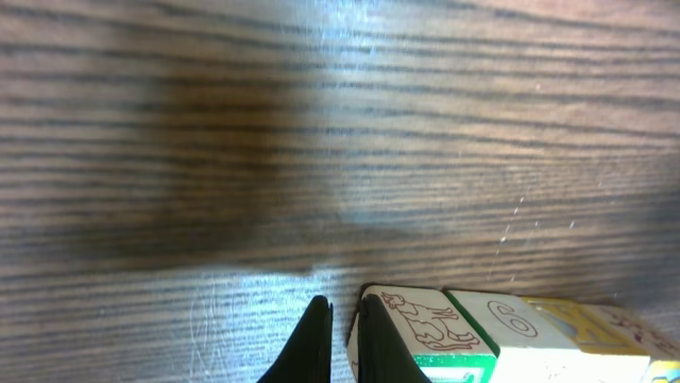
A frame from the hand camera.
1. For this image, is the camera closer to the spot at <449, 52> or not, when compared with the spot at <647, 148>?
yes
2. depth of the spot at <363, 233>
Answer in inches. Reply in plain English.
The z-distance from the camera to the spot at <363, 233> is 4.2 in.
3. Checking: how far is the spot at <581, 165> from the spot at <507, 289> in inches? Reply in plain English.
Between the spot at <581, 165> and the spot at <507, 289>, the distance is 2.0 in.
